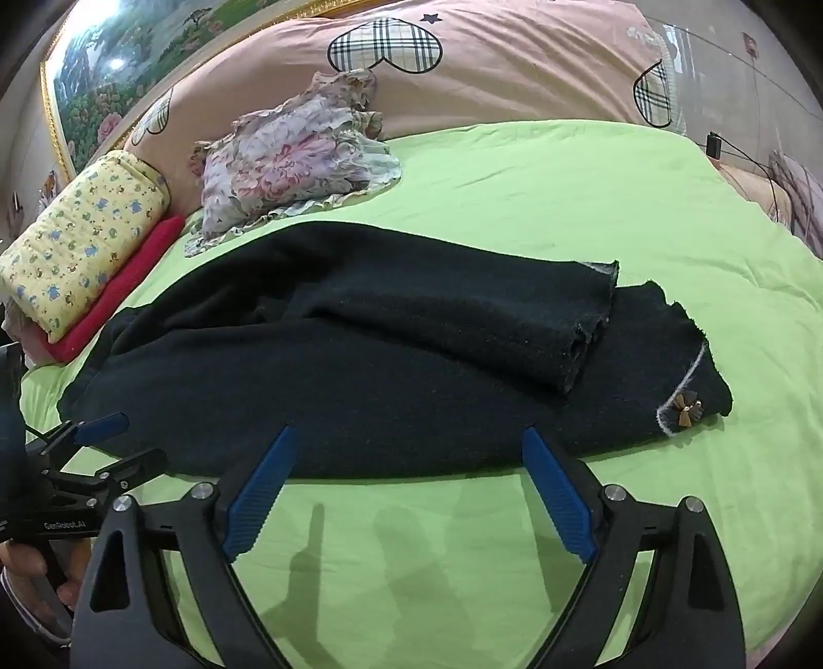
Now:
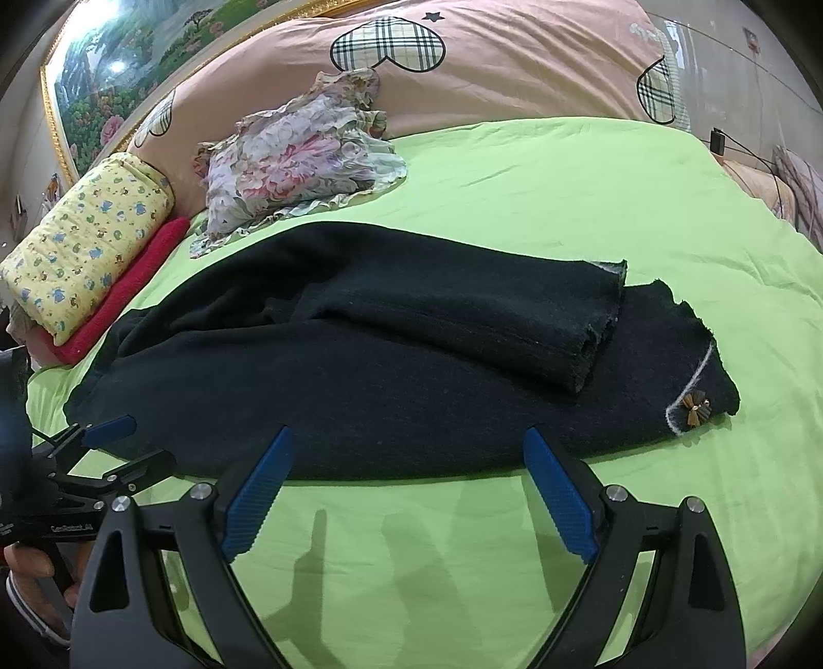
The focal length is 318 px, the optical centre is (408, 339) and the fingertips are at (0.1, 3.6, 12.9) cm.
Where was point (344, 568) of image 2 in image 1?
[332, 567]
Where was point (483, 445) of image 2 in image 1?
[473, 446]
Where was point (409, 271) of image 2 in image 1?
[401, 271]
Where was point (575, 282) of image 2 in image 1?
[567, 283]
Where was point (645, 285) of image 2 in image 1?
[637, 286]
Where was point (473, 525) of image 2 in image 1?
[471, 524]
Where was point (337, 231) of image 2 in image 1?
[331, 231]
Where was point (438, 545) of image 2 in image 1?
[435, 544]
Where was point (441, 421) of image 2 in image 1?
[431, 421]
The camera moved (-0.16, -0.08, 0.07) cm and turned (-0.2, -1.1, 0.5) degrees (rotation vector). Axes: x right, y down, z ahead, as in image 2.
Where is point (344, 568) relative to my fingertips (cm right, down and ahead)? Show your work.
Same point in image 1: (332, 567)
Lens distortion: too large to triangulate
Depth by eye ≈ 11.1 cm
Right of the camera ≈ -2.8 cm
Down from the camera ≈ 10.1 cm
From the fingertips = (right, down, depth) - fingertips = (-2.8, 10.1, 11.1) - (0.1, 3.6, 12.9) = (-2.9, 6.5, -1.8) cm
Is that point where the fingertips would close? no
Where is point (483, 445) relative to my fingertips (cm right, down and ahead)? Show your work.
Same point in image 1: (473, 446)
Lens distortion: small
With the camera's turn undone = (473, 446) rotated by (0.2, 1.1, -0.5) degrees = (480, 445)
Parallax in x = 480 - 483 = -3 px, too small to triangulate
Depth by eye ≈ 13.2 cm
Right of the camera ≈ 3.3 cm
Down from the camera ≈ 4.7 cm
From the fingertips = (right, down, depth) - fingertips = (3.3, 4.7, 13.2) - (0.1, 3.6, 12.9) = (3.2, 1.1, 0.3) cm
Is that point where the fingertips would close? maybe
